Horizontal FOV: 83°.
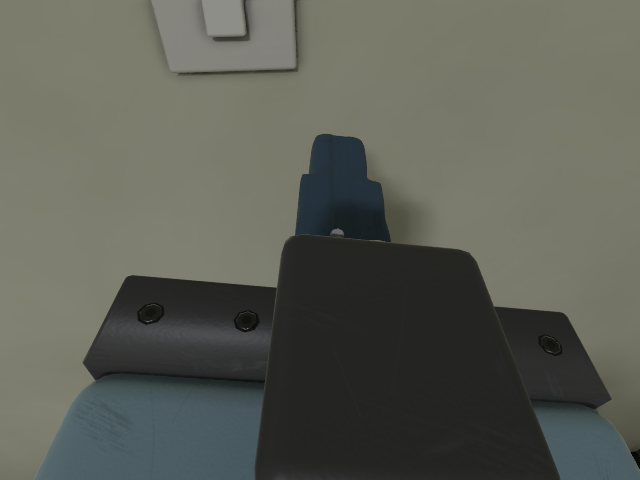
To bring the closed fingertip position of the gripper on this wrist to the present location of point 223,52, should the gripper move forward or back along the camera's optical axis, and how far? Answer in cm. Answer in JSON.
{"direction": "forward", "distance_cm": 8.5}

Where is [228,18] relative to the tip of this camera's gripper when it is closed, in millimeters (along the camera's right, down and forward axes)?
(-61, -102, 65)

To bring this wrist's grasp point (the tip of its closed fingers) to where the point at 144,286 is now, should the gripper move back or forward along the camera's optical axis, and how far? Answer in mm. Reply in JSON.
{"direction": "back", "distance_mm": 83}

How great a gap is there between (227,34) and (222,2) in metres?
0.02

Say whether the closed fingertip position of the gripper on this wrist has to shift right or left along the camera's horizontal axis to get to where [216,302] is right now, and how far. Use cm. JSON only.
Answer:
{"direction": "left", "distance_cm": 2.6}

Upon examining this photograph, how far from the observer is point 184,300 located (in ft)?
0.23

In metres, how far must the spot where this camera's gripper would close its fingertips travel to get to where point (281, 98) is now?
0.14

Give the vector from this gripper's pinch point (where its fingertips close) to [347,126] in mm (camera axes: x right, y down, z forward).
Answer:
(16, -59, 138)

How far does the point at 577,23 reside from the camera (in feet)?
0.84

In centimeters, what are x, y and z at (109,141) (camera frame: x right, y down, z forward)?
(-16.3, -7.6, 28.2)

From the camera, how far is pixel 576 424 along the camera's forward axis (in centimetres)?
6.2

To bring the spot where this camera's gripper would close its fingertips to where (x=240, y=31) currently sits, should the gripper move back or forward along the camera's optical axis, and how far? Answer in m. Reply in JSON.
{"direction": "forward", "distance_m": 0.069}

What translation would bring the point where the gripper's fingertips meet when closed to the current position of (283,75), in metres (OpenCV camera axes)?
(-0.032, -0.086, 0.107)

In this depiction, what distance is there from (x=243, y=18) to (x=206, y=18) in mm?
22

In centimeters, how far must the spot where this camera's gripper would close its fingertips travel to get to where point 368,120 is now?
15.4

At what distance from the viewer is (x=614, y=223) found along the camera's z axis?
40.0cm

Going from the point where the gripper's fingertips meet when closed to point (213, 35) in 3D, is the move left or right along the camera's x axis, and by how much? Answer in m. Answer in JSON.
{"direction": "left", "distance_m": 0.072}

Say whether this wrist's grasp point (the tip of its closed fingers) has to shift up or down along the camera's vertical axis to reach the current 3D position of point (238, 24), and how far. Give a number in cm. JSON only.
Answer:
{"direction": "up", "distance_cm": 9.9}

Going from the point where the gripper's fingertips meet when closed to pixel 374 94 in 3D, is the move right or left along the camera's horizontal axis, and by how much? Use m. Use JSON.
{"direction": "right", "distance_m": 0.035}

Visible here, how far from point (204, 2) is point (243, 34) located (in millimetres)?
27
